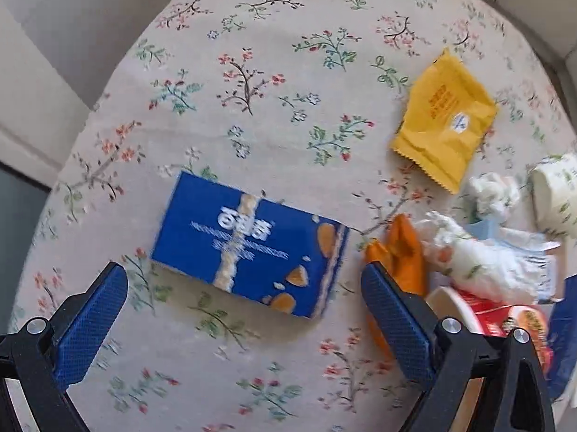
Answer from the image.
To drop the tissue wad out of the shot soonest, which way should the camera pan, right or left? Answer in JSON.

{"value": "left"}

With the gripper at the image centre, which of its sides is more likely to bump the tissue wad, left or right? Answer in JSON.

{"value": "right"}

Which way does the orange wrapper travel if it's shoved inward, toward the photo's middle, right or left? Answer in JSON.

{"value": "left"}

